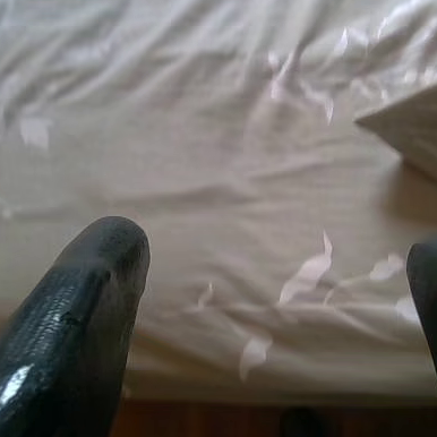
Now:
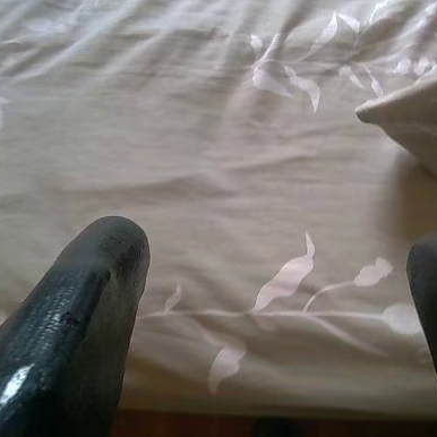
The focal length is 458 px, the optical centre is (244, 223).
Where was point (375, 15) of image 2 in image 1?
[382, 30]
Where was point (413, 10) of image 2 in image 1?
[418, 24]
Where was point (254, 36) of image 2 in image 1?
[271, 55]
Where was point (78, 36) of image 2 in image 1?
[112, 61]
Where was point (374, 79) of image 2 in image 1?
[383, 91]
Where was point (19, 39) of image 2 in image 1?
[60, 66]
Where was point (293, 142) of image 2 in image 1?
[310, 150]
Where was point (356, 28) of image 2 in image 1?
[365, 43]
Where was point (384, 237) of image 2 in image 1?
[395, 235]
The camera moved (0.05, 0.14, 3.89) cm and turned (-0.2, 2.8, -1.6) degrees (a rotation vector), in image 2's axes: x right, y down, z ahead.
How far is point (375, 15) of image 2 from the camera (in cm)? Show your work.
Match in image 1: (382, 30)
Lens distortion: small
Without the rotation = (382, 30) rotated by (0.2, -2.8, 1.6) degrees = (363, 34)
Parallax in y = 34 - 15 = 19 px
Pixels from centre = 34 - 223 = -189 px
Depth = (focal length * move down - pixels from centre * move ahead) / parallax = (458 * 0.14 - (-189) * 3.89) / 19 = (64.12 - (-735.21)) / 19 = 799.33 / 19 = 42.1 cm
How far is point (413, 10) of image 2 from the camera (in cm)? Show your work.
Match in image 1: (418, 24)
Lens distortion: small
Without the rotation = (418, 24) rotated by (0.2, -2.8, 1.6) degrees = (398, 30)
Parallax in y = 30 - 10 = 20 px
Pixels from centre = 30 - 223 = -193 px
Depth = (focal length * move down - pixels from centre * move ahead) / parallax = (458 * 0.14 - (-193) * 3.89) / 20 = (64.12 - (-750.77)) / 20 = 814.89 / 20 = 40.7 cm
